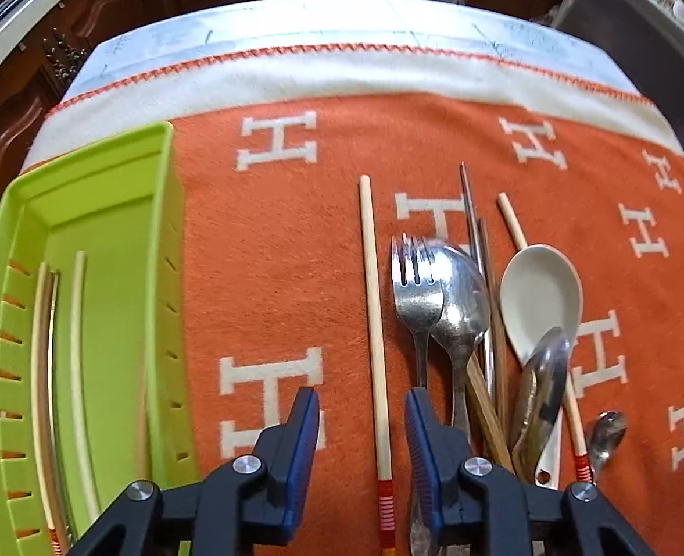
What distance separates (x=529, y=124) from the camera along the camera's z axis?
0.22 meters

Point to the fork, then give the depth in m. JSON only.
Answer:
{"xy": [416, 287], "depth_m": 0.151}

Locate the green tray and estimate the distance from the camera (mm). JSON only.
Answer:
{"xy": [67, 239], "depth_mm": 169}

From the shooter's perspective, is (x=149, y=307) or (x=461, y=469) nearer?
(x=461, y=469)

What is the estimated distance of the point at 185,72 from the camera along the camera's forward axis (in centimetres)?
23.2

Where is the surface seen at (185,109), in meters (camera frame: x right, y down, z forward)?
(-0.109, -0.119, 0.213)

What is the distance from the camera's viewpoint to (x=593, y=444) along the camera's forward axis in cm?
13.3

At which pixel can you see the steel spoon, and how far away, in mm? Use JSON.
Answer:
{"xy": [459, 293], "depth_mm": 155}

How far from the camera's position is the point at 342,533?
123 millimetres

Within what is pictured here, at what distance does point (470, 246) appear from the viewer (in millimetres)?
179

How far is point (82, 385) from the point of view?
0.456 feet

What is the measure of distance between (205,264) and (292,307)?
0.165 ft

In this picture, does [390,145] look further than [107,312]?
Yes

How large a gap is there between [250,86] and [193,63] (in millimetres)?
72

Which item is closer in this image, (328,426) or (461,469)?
(461,469)

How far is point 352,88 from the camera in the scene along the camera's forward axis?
22.3 centimetres

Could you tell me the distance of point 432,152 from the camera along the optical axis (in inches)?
7.99

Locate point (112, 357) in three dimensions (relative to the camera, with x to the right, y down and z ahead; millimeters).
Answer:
(-113, 36, 146)

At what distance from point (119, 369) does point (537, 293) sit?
8.04 inches

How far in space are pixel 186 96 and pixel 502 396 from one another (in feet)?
0.90
